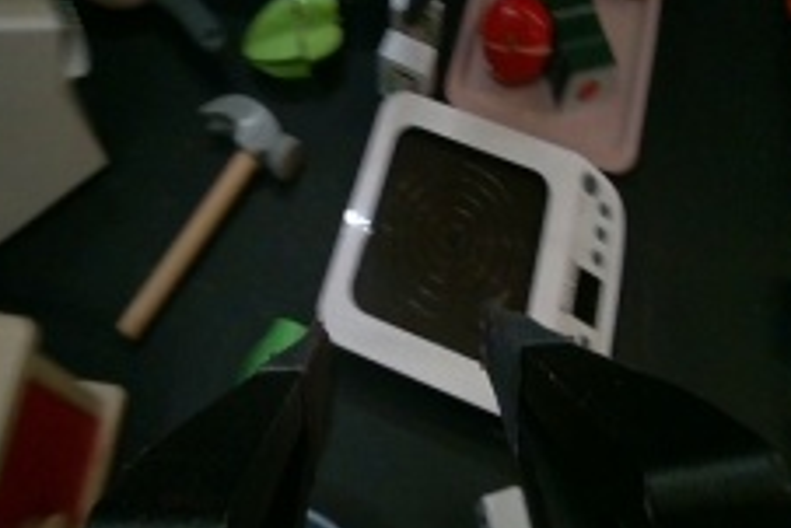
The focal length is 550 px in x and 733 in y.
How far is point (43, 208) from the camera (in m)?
0.393
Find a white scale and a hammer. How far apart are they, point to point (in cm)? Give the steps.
White scale: at (474, 239), depth ≈ 35.7 cm
Hammer: at (218, 208), depth ≈ 38.7 cm
Gap in the image plane ≈ 17.7 cm
Depth gap = 38.7 - 35.7 = 3.0 cm
Distance = √(gap in the image plane² + depth gap²) = √(17.7² + 3.0²) = 18.0 cm
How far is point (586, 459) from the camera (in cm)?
9.0
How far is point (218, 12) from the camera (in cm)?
45.5
